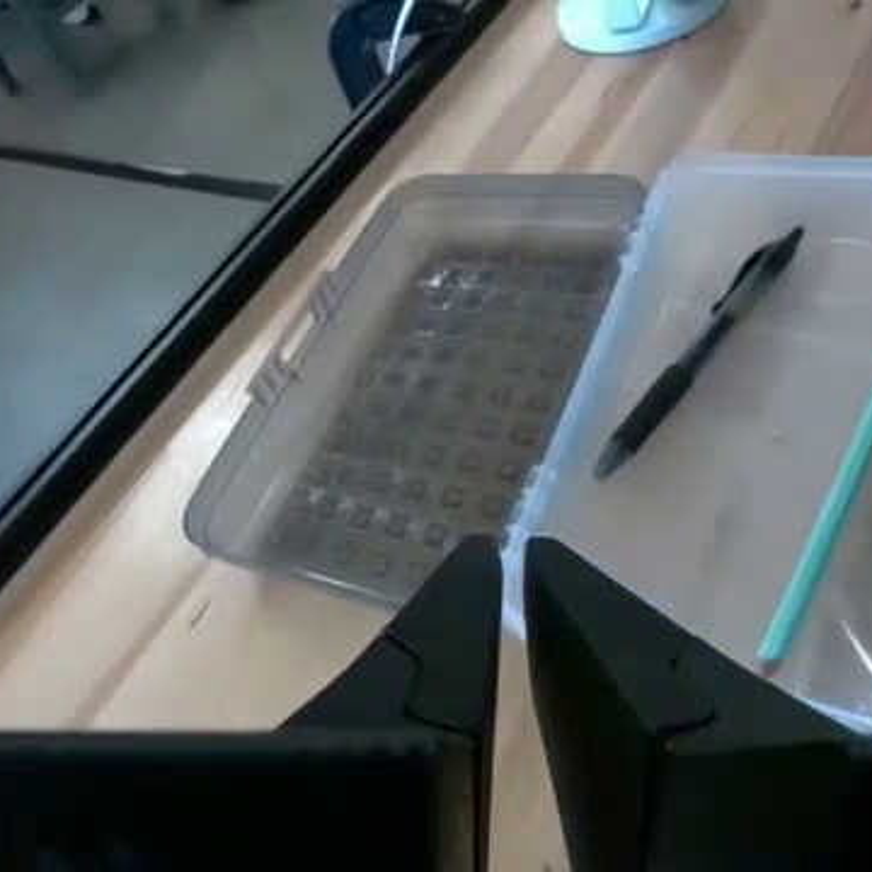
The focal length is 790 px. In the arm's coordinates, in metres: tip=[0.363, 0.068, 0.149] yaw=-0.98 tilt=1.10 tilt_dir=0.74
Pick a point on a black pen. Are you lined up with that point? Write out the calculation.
Black pen: pixel (764, 265)
Where the gripper would land if lowered straight down: (642, 853)
Offset right in the picture ≈ 0.085 m
Offset up in the picture ≈ 0.202 m
Picture right, in the arm's axes = (cos(yaw), sin(yaw)) = (cos(-0.98), sin(-0.98)) = (0.557, -0.830)
Picture up, in the arm's axes = (-sin(yaw), cos(yaw)) = (0.830, 0.557)
Move = offset right × picture right + offset up × picture up = 0.085 × (0.557, -0.830) + 0.202 × (0.830, 0.557) = (0.215, 0.042) m
Target = tip + move = (0.363, 0.068) + (0.215, 0.042) = (0.578, 0.110) m
Length of the move = √(0.215² + 0.042²) = 0.219 m
Lined up (within 0.02 m)? 0.219 ≥ 0.02, so no
